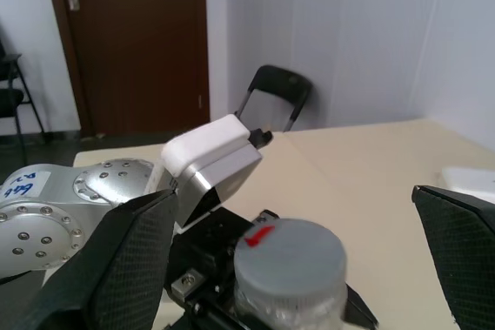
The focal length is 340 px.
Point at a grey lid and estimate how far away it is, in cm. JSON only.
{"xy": [295, 270], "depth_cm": 14.0}
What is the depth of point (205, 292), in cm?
17.1
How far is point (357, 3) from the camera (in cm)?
89.6
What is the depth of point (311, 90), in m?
1.147
